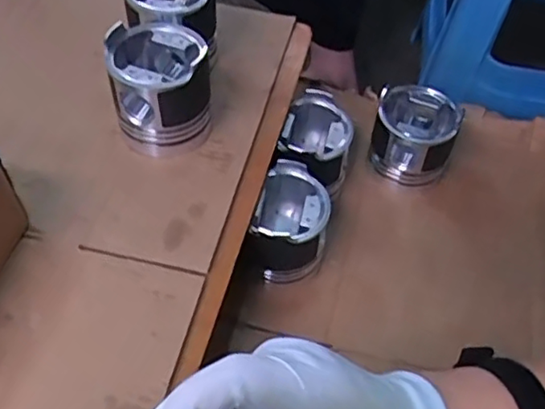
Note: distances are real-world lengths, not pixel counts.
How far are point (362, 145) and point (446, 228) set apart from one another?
0.149 metres

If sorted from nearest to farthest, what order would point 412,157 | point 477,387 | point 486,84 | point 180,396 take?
point 180,396 < point 477,387 < point 412,157 < point 486,84

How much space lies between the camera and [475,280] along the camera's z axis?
73.3 centimetres

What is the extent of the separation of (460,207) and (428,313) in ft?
0.563

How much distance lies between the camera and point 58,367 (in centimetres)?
50.6

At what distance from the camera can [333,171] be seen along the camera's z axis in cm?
70.3

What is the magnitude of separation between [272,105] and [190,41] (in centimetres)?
12.6

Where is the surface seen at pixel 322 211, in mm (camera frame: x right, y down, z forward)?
(52, 7, 640)

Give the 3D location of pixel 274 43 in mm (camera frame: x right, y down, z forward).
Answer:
(2, -198, 765)

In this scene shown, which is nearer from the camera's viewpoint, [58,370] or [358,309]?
[58,370]

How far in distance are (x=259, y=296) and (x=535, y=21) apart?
79.3cm

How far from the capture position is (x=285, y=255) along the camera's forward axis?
2.091ft

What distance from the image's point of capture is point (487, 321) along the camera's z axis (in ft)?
2.293

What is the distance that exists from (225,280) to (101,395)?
0.146 metres

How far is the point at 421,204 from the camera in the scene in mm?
773

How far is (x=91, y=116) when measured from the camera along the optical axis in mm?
674

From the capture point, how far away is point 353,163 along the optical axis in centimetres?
79.7

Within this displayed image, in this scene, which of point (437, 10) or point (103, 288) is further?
point (437, 10)

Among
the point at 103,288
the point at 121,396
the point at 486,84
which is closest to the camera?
the point at 121,396

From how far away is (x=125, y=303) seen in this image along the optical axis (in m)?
0.543

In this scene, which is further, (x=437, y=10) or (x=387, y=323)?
(x=437, y=10)

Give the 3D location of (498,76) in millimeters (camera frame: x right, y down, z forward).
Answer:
(348, -196, 955)

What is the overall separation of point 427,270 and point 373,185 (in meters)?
0.129
